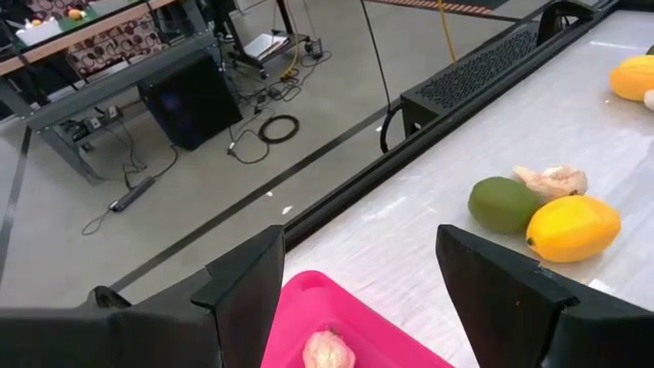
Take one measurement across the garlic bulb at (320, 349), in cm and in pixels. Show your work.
True span ≈ 3.5 cm
Edge pixels: (304, 349), (351, 349)
Span in pixels = 351 - 304 = 47 px
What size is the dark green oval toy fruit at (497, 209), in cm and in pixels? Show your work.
True span ≈ 4.9 cm
Edge pixels: (487, 227), (516, 181)
Span in pixels = sqrt((516 - 487)^2 + (227 - 181)^2) = 54 px
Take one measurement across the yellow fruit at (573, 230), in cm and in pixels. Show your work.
True span ≈ 5.2 cm
Edge pixels: (569, 196), (577, 261)
Span in pixels = sqrt((577 - 569)^2 + (261 - 196)^2) = 65 px
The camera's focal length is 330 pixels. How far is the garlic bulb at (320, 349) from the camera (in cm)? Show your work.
Depth = focal length * true span / span in pixels = 330 * 3.5 / 47 = 24.6 cm
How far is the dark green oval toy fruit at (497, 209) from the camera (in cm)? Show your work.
Depth = focal length * true span / span in pixels = 330 * 4.9 / 54 = 29.9 cm
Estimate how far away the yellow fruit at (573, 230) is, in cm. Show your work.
Depth = focal length * true span / span in pixels = 330 * 5.2 / 65 = 26.4 cm
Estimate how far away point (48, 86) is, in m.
2.043
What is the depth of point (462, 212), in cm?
34.1
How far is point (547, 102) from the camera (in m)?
0.425
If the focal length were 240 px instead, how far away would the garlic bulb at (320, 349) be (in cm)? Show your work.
Depth = focal length * true span / span in pixels = 240 * 3.5 / 47 = 17.9 cm
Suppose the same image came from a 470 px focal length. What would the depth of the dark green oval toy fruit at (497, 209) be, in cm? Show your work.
Depth = focal length * true span / span in pixels = 470 * 4.9 / 54 = 42.6 cm
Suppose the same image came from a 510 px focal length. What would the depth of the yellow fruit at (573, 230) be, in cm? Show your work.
Depth = focal length * true span / span in pixels = 510 * 5.2 / 65 = 40.8 cm
